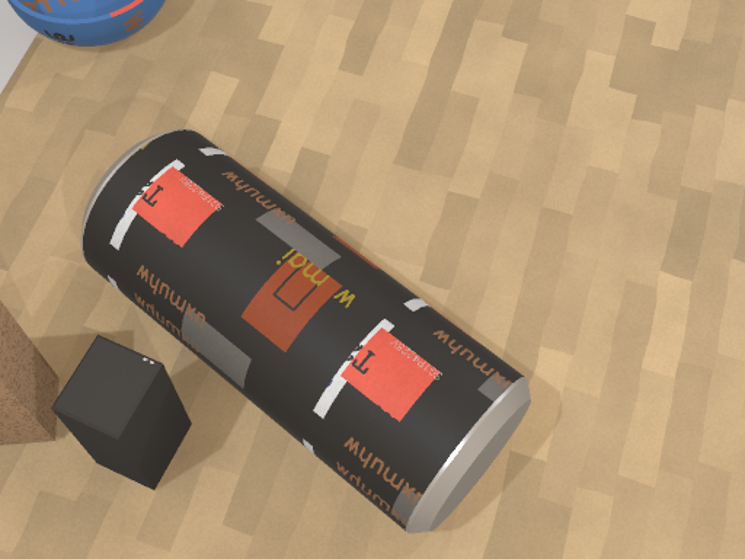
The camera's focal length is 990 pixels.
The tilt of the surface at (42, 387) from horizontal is 90°.
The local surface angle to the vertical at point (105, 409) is 90°.
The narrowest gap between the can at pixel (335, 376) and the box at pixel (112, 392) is 0.012 meters.
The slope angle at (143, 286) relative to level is 65°.
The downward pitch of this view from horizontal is 63°.
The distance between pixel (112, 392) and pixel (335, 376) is 0.057 meters.
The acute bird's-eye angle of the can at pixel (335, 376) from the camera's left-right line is 40°.
